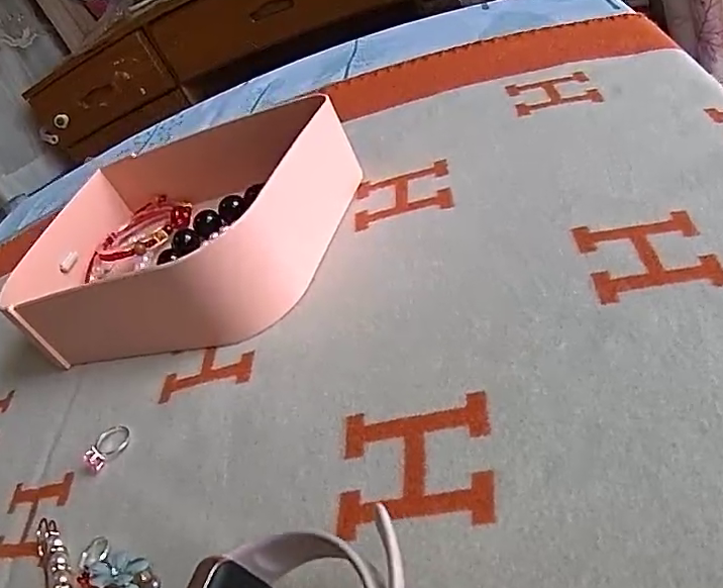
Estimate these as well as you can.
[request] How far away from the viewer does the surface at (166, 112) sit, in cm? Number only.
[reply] 123.9
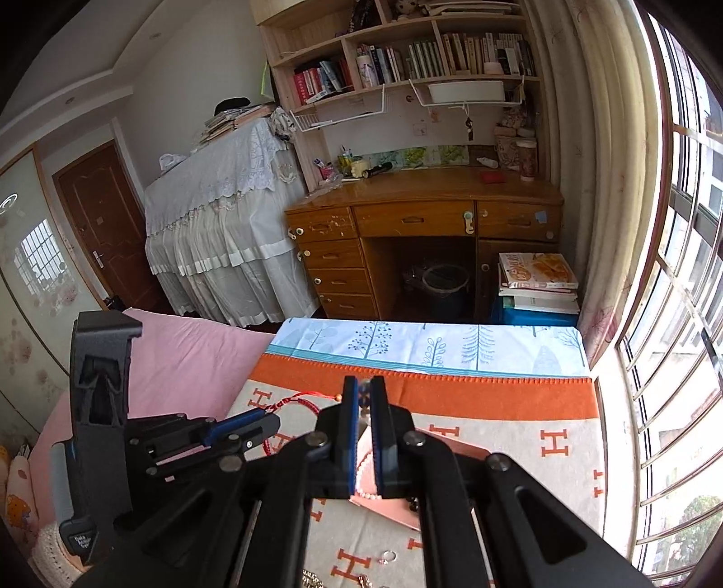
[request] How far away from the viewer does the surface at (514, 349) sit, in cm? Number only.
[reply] 44.4
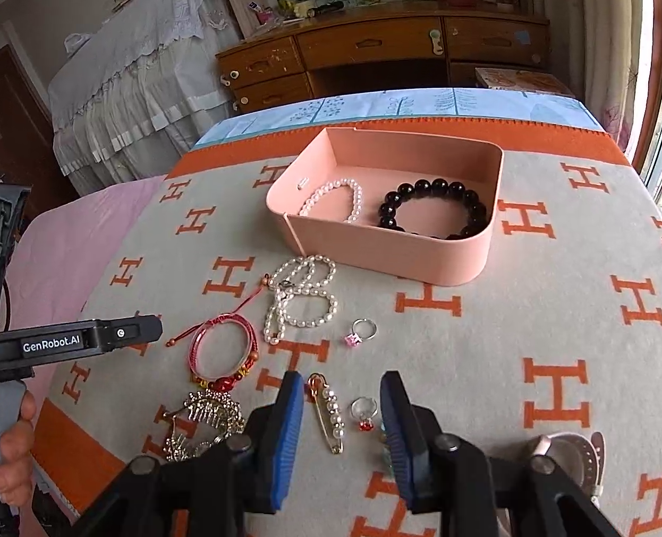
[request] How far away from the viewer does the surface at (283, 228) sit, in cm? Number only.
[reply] 25.4
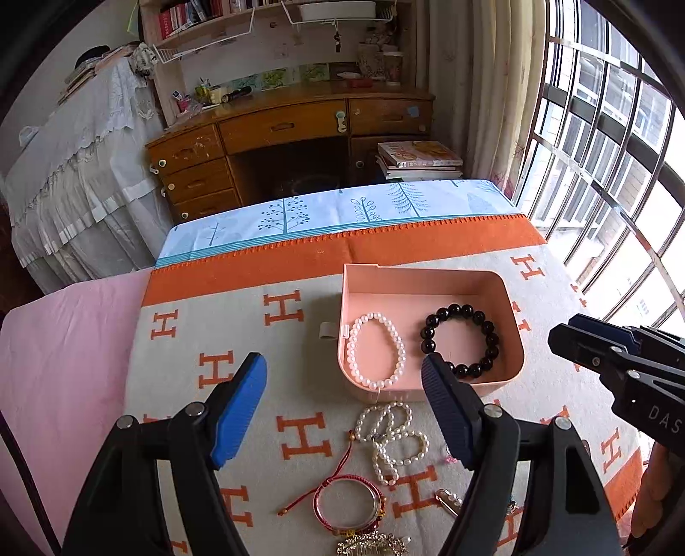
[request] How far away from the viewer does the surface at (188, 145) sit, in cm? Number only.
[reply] 79.7
